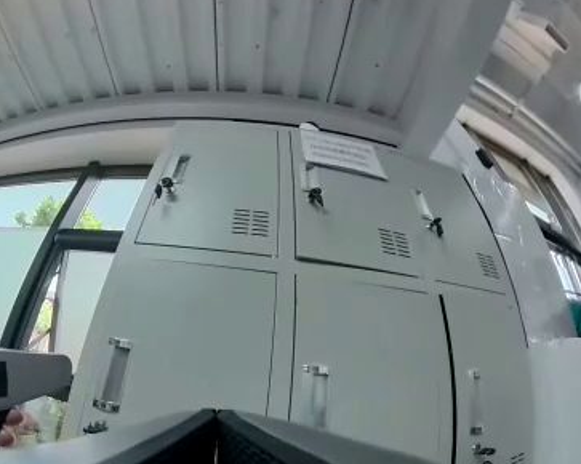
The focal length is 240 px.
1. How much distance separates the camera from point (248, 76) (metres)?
1.484 m.
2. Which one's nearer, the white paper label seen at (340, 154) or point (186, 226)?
Point (186, 226).
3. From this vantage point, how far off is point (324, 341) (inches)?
13.3 in.
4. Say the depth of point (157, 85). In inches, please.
56.0 in.
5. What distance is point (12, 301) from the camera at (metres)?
0.749 m.
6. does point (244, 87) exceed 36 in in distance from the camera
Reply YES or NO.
YES.
